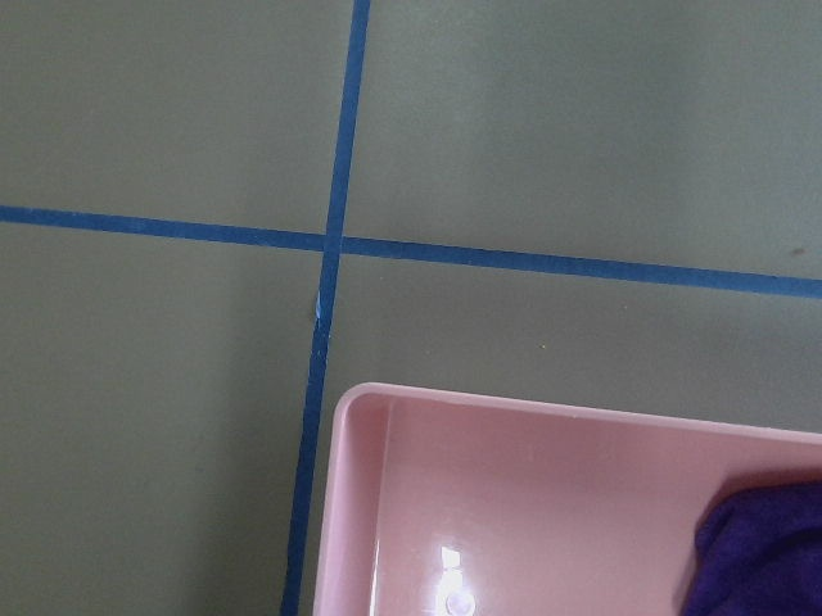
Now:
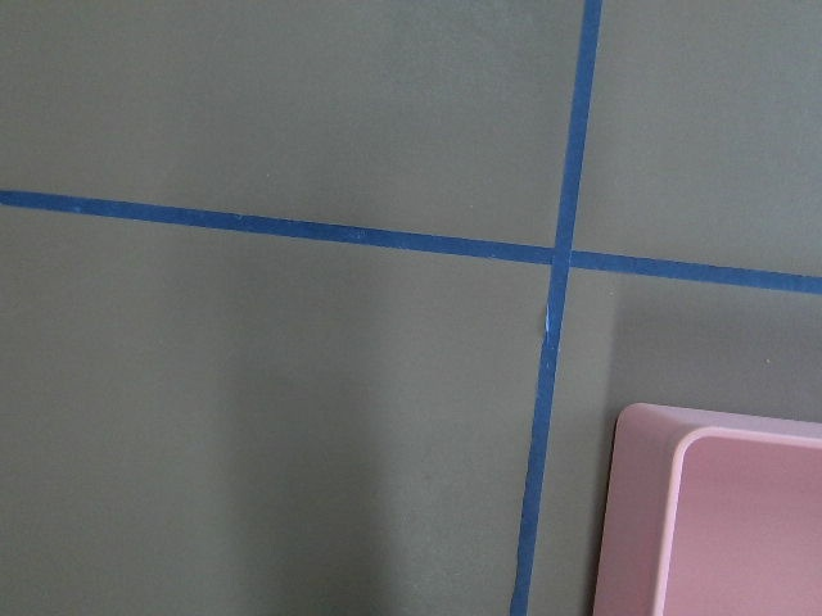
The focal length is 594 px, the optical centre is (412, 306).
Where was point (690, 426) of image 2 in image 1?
[362, 386]
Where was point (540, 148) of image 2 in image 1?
[312, 139]
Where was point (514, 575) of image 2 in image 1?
[284, 572]
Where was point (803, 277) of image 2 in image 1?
[575, 260]
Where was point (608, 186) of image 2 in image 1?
[377, 174]
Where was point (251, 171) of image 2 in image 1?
[44, 168]
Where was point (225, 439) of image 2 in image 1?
[7, 427]
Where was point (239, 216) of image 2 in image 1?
[31, 210]
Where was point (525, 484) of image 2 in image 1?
[296, 475]
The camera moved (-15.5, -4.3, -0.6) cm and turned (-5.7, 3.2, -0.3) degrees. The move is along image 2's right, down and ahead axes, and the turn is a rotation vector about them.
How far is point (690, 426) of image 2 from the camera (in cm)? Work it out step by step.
In image 1: (362, 386)
Lens distortion: small
With the camera's turn undone = (362, 386) rotated by (5.7, -3.2, 0.3) degrees = (329, 326)
Disparity in x = 329 − 690 = -361 px
Pixels from centre = 329 − 412 = -83 px
Depth = (focal length × move right − pixels from centre × move ahead) ÷ disparity = (594 × (-15.5) − (-83) × (-0.6)) ÷ (-361) = (-9207 − 49.8) ÷ (-361) = -9256.8 ÷ (-361) = 25.6 cm
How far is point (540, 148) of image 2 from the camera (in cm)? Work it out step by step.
In image 1: (312, 139)
Lens distortion: small
With the camera's turn undone = (312, 139) rotated by (5.7, -3.2, 0.3) degrees = (275, 70)
Disparity in x = 275 − 540 = -265 px
Pixels from centre = 275 − 412 = -137 px
Depth = (focal length × move right − pixels from centre × move ahead) ÷ disparity = (594 × (-15.5) − (-137) × (-0.6)) ÷ (-265) = (-9207 − 82.2) ÷ (-265) = -9289.2 ÷ (-265) = 35.1 cm
